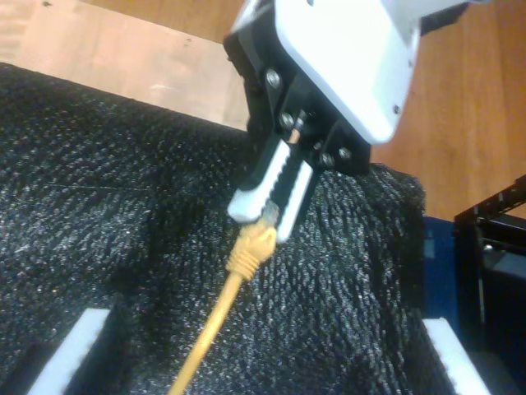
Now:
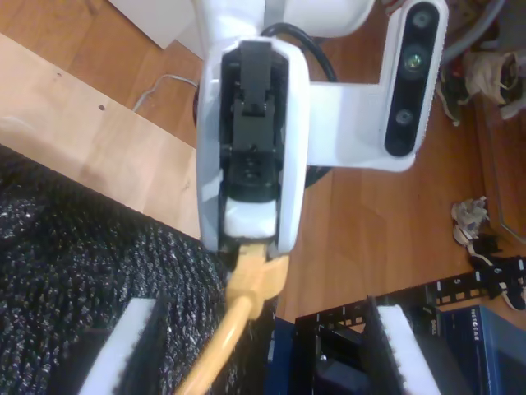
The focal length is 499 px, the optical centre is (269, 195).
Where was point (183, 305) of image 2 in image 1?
[328, 212]
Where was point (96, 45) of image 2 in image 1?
[231, 16]
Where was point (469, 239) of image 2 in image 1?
out of view
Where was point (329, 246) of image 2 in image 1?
[510, 156]
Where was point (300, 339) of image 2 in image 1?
[461, 235]
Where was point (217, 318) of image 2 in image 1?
[362, 219]
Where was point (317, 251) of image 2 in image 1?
[497, 164]
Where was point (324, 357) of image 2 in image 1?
[488, 247]
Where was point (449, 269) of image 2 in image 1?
out of view
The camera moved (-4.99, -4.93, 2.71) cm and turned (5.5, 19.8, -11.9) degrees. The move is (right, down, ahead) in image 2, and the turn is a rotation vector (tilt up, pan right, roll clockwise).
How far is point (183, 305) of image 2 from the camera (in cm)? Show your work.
In image 1: (328, 212)
Lens distortion: small
Without the rotation = (328, 212) rotated by (-5.5, -19.8, 11.9) degrees = (144, 255)
Parallax in y = 255 - 305 = -50 px
Pixels from centre = 255 - 195 = 60 px
Depth = (focal length · move down - pixels from centre · move ahead) / parallax = (499 · (-4.93) - 60 · 2.71) / (-50) = (-2460.07 - 162.6) / (-50) = -2622.67 / (-50) = 52.5 cm
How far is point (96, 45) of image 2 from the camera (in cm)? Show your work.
In image 1: (231, 16)
Lens distortion: small
Without the rotation = (231, 16) rotated by (-5.5, -19.8, 11.9) degrees = (87, 34)
Parallax in y = 34 - 45 = -11 px
Pixels from centre = 34 - 195 = -161 px
Depth = (focal length · move down - pixels from centre · move ahead) / parallax = (499 · (-4.93) - (-161) · 2.71) / (-11) = (-2460.07 - (-436.31)) / (-11) = -2023.76 / (-11) = 184.0 cm
